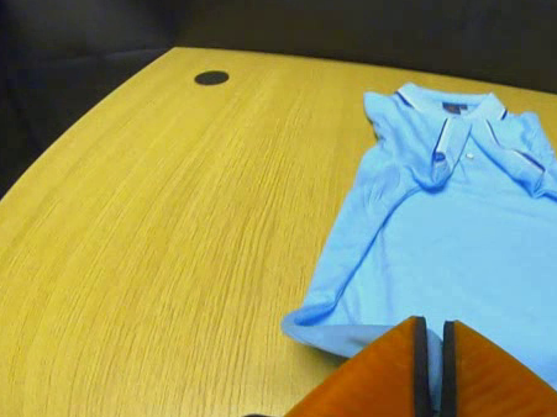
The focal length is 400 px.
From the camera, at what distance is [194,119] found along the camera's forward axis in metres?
0.483

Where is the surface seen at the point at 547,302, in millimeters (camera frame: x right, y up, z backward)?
(196, -91, -243)

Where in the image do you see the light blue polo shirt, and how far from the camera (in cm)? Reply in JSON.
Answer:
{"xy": [504, 257], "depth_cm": 28.3}

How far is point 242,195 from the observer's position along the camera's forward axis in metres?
0.370

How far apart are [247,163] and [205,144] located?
0.066m

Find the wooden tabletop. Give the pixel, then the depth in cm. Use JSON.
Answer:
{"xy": [146, 257], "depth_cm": 31.5}

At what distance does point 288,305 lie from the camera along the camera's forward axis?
27.6cm

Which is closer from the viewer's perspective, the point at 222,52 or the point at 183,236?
the point at 183,236

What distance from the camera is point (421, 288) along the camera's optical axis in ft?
0.891

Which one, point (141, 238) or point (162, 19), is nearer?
point (141, 238)

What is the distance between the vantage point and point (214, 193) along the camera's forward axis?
1.224 feet

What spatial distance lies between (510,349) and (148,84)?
0.598 metres

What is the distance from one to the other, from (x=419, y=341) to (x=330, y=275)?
16.6 cm

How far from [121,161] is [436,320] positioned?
360 mm

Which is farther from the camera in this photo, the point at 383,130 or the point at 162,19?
the point at 162,19

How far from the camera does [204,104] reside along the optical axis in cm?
51.6

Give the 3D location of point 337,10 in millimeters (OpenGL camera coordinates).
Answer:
(71, 360, -564)

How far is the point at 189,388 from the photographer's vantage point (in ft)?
0.750

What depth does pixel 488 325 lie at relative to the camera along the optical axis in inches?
9.36
